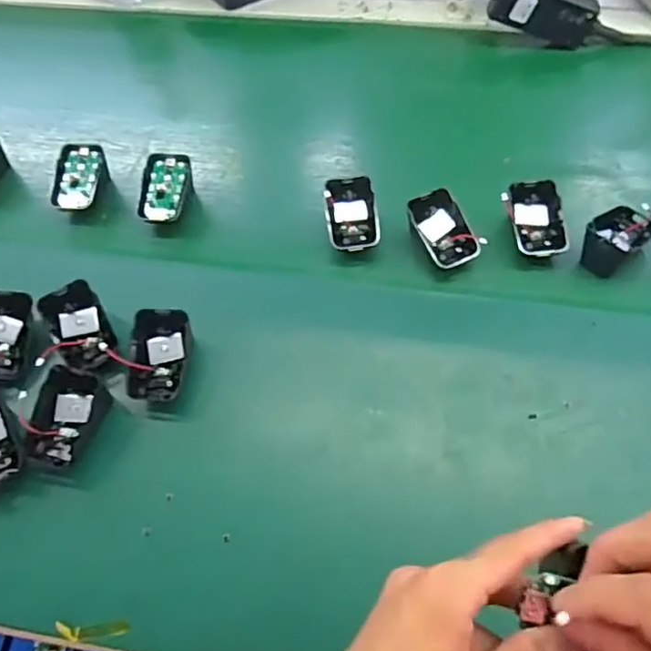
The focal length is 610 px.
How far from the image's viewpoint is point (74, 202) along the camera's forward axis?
0.590 metres

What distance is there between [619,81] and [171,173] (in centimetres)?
56.2

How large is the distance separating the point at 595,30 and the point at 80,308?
635 mm

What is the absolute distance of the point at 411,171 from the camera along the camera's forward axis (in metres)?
0.742

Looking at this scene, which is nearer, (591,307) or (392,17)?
(591,307)

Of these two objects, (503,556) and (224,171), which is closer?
(503,556)

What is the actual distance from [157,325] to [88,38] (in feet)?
2.061

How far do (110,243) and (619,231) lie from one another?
0.474 meters

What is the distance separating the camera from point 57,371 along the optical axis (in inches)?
18.26

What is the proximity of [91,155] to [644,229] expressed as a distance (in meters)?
0.521

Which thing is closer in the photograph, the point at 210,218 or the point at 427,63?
the point at 210,218

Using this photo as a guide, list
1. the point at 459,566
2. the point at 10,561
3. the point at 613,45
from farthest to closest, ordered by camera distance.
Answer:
1. the point at 613,45
2. the point at 10,561
3. the point at 459,566

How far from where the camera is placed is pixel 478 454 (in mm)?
437

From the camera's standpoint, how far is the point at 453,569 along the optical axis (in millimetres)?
267

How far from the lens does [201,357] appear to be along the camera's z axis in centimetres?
52.3

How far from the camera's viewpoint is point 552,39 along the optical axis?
0.691m

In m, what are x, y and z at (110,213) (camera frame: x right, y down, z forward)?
(-0.215, -0.113, 0.613)

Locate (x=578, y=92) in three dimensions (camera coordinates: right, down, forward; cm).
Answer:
(32.0, -29.5, 75.1)

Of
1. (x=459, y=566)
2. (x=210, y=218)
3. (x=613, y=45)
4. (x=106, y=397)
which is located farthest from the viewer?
(x=613, y=45)

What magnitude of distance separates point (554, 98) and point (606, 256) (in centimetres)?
33.7

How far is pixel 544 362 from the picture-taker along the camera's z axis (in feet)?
1.544

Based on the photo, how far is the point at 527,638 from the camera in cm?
26.7

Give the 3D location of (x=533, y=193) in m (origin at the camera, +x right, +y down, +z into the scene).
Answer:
(0.183, -0.117, 0.529)
